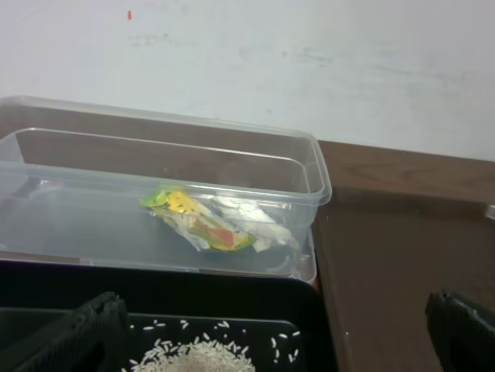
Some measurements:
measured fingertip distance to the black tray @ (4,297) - 26.6 centimeters
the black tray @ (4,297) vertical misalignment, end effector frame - down: 11.5 centimeters
